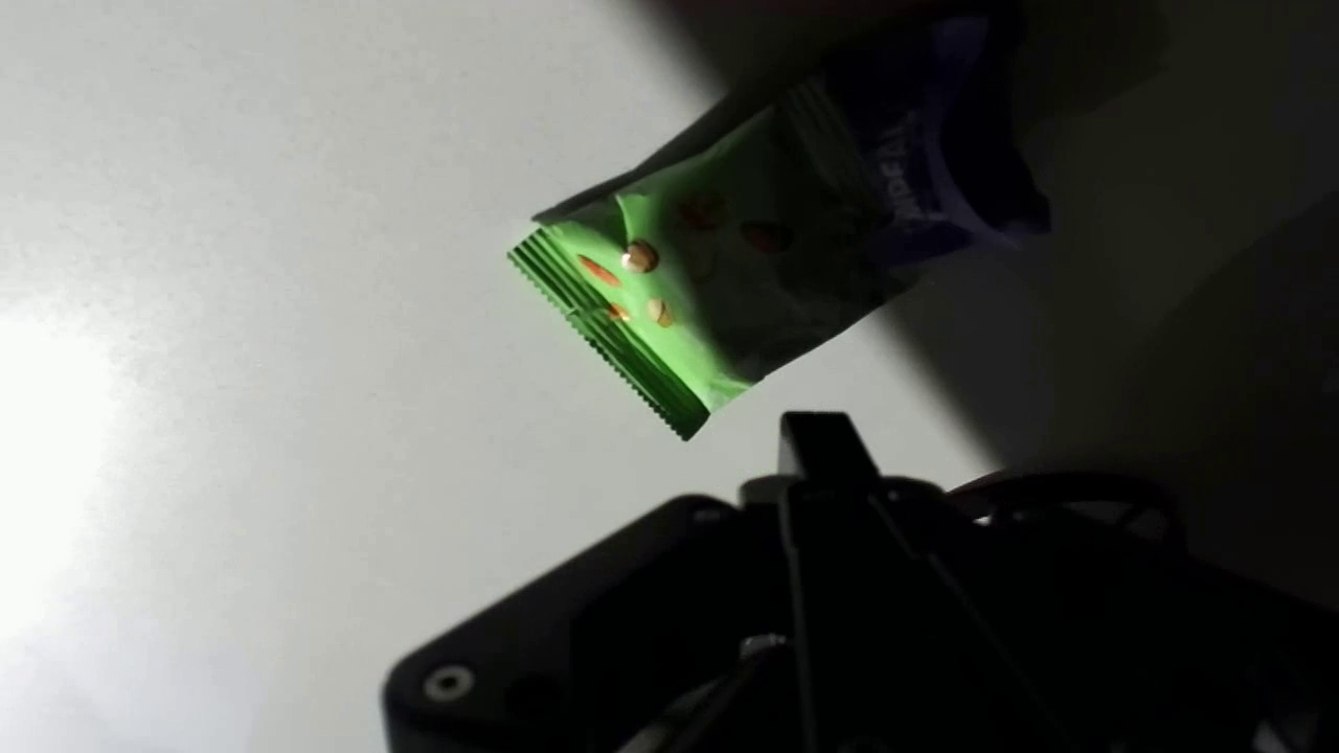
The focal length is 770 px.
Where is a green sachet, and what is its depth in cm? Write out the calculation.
Pixel: (704, 273)
Edges: (592, 345), (866, 182)
Span in pixels = √((866 − 592)² + (345 − 182)²) = 319 px
Physical span ≈ 9.6 cm
Depth = focal length × physical span / span in pixels = 770 × 9.6 / 319 = 23.2 cm
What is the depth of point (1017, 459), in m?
0.348
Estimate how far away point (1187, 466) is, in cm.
36.5
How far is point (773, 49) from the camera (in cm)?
19.3
